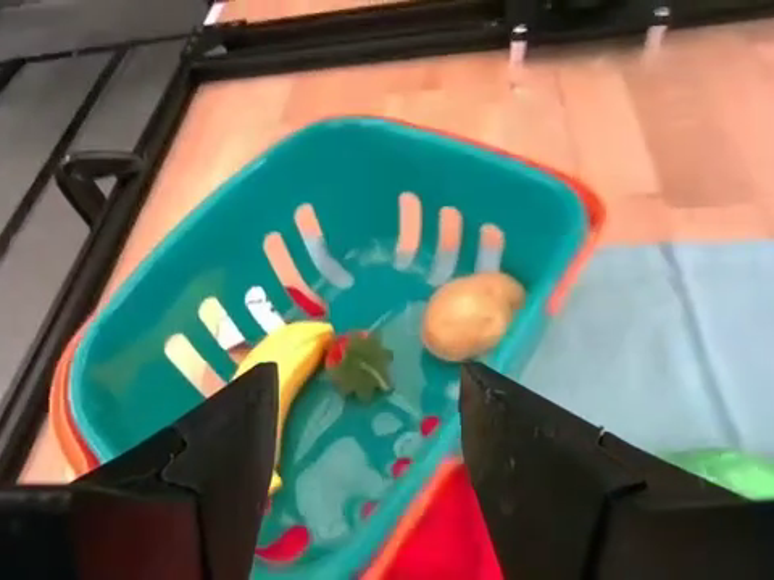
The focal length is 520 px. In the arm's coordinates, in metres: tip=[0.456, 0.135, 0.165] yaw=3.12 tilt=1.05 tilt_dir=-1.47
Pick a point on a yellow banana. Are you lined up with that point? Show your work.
Yellow banana: pixel (295, 343)
Spot straight below the gripper: (403, 494)
Gap right in the image: about -0.054 m
Gap up in the image: about 0.106 m
Image right, in the arm's axes = (cos(yaw), sin(yaw)) = (cos(3.12), sin(3.12)) = (-1.000, 0.022)
Image up, in the arm's axes = (-sin(yaw), cos(yaw)) = (-0.022, -1.000)
Move = gap right * image right + gap up * image up = -0.054 * (-1.000, 0.022) + 0.106 * (-0.022, -1.000) = (0.052, -0.107) m
Goal = tip + move = (0.456, 0.135) + (0.052, -0.107) = (0.508, 0.028) m
Distance to move = sqrt(0.052^2 + (-0.107)^2) = 0.119 m
Lined up (within 0.02 m)? 0.119 >= 0.02, so no
